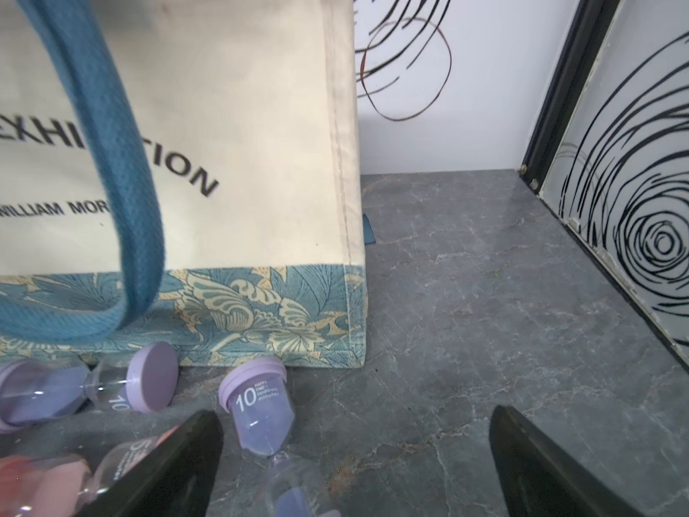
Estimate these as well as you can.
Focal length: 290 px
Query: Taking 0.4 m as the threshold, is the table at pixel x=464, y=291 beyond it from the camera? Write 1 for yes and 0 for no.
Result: 0
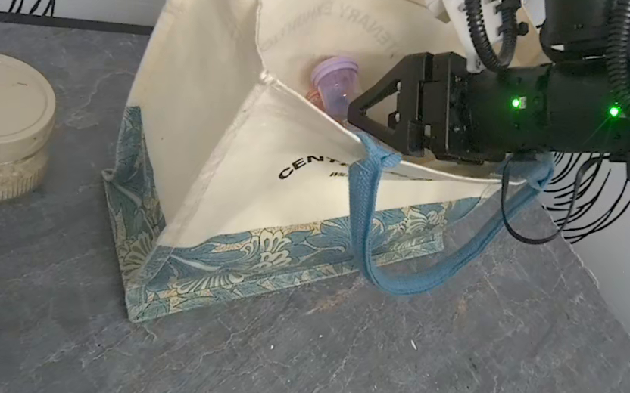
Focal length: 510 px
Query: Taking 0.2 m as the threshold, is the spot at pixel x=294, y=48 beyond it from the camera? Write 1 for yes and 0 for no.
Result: 1
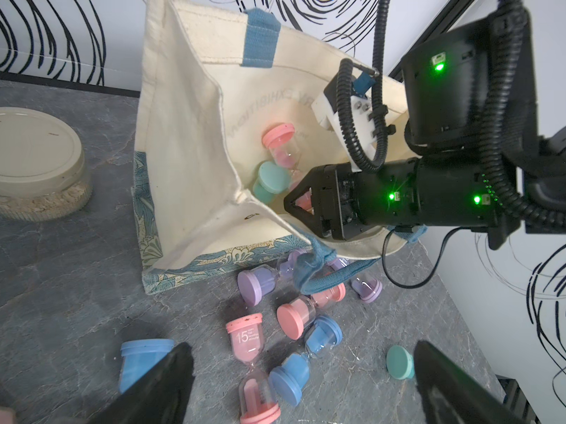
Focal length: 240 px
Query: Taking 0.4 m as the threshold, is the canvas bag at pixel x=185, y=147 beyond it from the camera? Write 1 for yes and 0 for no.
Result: 0
